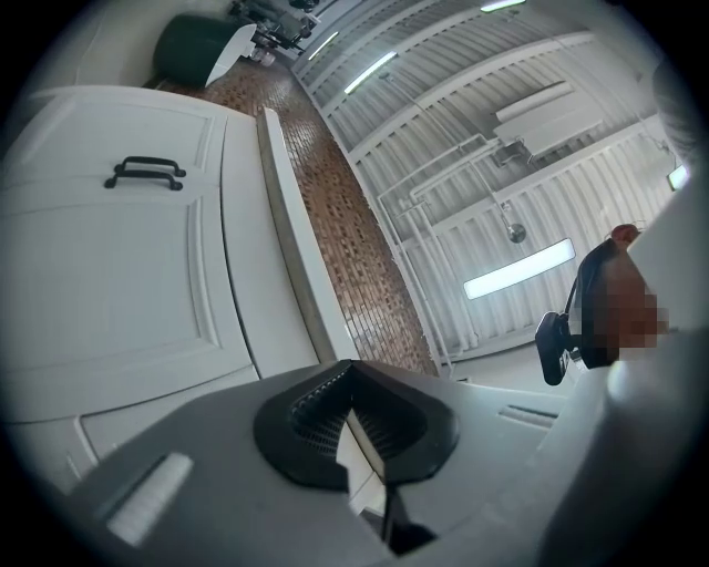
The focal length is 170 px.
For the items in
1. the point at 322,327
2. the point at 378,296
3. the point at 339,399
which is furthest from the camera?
the point at 378,296

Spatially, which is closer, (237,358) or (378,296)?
(237,358)

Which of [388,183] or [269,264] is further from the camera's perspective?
[388,183]

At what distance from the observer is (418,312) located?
1824 mm

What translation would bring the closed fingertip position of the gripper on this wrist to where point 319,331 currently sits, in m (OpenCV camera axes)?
(-0.060, 0.022, 0.129)

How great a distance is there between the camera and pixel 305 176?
3.980 ft

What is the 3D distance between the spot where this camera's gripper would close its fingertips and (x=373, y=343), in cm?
104.7

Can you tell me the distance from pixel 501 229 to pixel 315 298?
213.7 cm

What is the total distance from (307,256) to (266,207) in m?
0.134

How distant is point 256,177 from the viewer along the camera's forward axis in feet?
0.912

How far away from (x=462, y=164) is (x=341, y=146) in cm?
181.3

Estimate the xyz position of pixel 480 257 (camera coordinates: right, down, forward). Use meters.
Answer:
(1.426, -0.268, 1.633)

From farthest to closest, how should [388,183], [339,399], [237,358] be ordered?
[388,183] > [237,358] > [339,399]

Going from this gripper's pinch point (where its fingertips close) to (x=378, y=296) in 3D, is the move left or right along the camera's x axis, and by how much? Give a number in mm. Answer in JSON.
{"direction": "right", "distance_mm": 184}

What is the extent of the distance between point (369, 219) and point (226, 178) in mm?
1723

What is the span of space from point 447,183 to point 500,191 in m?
0.619

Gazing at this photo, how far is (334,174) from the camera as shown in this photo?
1.625 meters

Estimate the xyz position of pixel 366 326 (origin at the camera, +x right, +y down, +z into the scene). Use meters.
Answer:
(0.076, 0.302, 1.090)

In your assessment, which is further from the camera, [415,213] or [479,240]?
[415,213]

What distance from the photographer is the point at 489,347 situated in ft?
5.063

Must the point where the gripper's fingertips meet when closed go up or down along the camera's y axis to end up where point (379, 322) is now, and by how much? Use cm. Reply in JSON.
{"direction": "down", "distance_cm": 26.0}

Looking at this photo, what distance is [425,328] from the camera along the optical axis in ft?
5.868

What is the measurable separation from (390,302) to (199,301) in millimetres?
1411

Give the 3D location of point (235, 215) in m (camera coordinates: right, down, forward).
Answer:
(-0.190, -0.105, 0.224)

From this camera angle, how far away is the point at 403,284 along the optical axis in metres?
1.850

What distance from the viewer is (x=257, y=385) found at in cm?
6.7

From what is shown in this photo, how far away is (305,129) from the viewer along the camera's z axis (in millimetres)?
1585
